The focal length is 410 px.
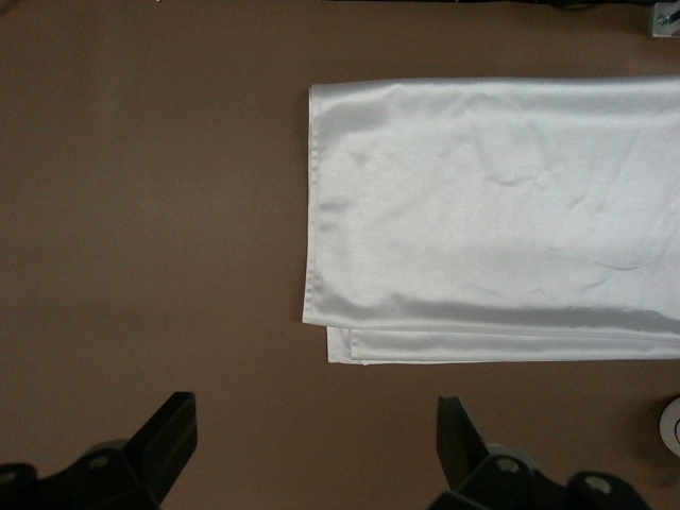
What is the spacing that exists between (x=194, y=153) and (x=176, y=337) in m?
0.25

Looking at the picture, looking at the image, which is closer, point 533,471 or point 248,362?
point 533,471

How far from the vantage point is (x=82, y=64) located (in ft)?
1.75

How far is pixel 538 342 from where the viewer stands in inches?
20.90

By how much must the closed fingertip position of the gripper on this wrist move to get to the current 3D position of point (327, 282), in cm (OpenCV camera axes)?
(-1.0, -3.3, 37.1)

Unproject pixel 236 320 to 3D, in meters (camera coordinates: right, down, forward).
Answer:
(-0.143, 0.081, 0.549)

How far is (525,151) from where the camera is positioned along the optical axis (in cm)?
52.0

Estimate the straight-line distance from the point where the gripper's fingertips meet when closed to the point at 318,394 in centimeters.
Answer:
40.7

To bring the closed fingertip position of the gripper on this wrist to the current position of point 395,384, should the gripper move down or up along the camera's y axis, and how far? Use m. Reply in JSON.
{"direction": "down", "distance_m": 0.104}

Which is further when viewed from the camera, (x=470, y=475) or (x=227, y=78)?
(x=227, y=78)

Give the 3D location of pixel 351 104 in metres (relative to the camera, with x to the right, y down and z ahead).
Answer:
(0.010, -0.192, 0.509)

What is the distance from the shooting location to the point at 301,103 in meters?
0.53

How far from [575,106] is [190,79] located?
0.49m

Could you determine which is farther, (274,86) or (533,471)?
(274,86)

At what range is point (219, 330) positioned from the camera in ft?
1.81

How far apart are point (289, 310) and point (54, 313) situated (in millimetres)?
322

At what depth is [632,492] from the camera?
0.314 feet

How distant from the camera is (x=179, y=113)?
0.53m

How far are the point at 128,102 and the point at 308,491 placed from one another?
575 mm

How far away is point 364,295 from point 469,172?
0.21 metres

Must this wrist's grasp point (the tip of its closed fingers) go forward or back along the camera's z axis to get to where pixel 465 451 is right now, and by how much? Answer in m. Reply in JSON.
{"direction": "back", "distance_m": 0.049}

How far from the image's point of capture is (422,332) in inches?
21.01

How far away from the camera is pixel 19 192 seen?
1.792ft

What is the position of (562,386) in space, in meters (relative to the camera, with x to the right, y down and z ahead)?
(0.290, 0.168, 0.541)

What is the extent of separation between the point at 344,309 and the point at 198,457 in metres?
0.29
